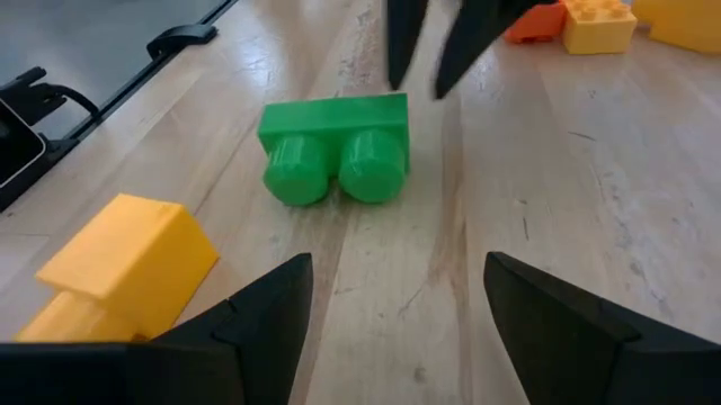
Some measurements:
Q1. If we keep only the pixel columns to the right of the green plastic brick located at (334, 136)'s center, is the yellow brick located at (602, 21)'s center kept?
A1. yes

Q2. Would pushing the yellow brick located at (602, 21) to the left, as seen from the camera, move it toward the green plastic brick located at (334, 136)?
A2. yes

